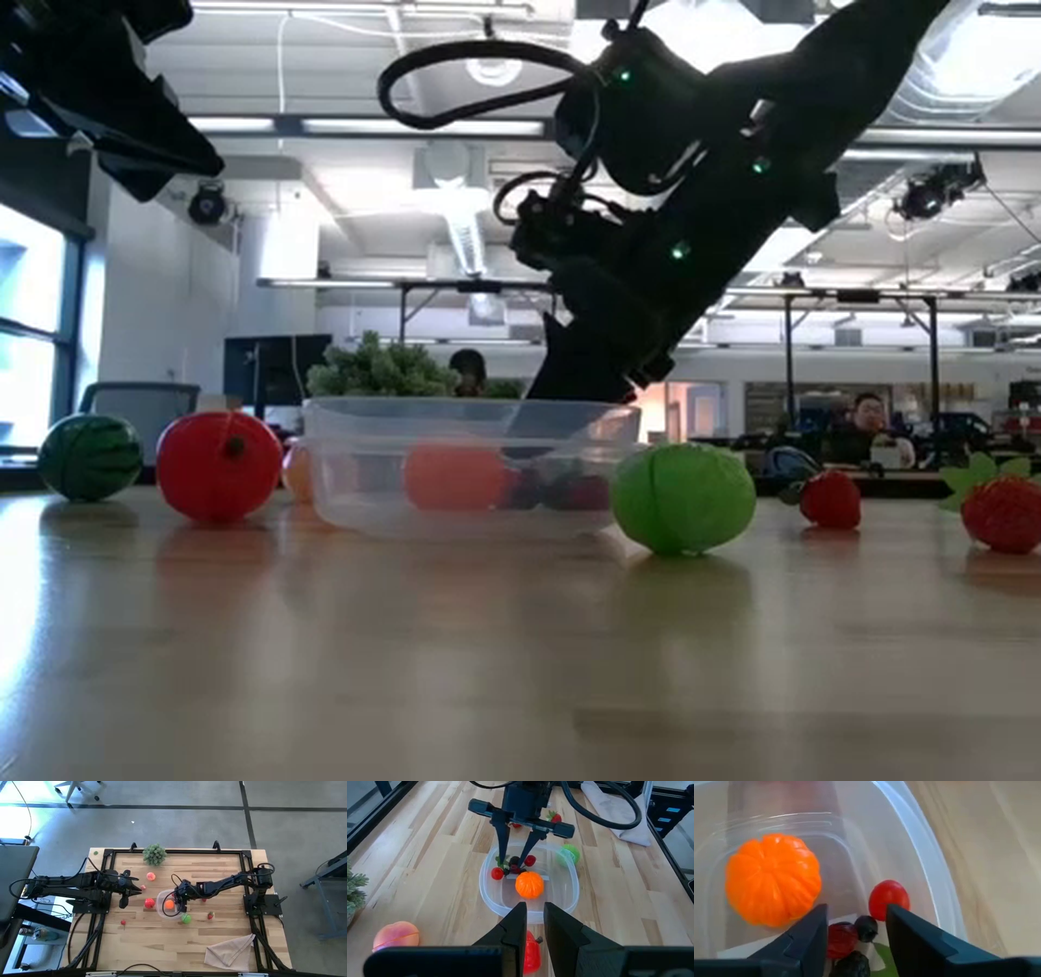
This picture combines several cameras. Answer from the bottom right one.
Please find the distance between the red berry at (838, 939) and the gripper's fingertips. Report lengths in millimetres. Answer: 26
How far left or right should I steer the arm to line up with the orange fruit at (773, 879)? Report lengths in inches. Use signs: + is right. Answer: -1.7
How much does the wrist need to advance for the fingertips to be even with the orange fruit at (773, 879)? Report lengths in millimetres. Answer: 10
